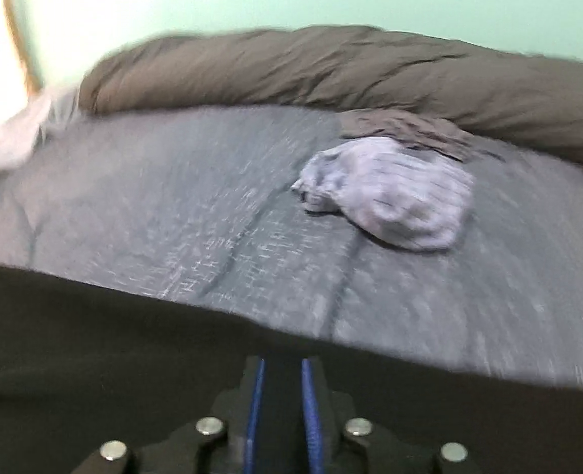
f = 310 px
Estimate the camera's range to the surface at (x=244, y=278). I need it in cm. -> ~28 cm
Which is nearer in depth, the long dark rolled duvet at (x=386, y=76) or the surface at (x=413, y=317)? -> the surface at (x=413, y=317)
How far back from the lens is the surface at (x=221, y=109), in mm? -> ~692 mm
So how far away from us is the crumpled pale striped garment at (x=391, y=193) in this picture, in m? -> ~0.28 m
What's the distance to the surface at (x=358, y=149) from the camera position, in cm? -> ~35 cm
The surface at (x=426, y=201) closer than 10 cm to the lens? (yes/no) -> no
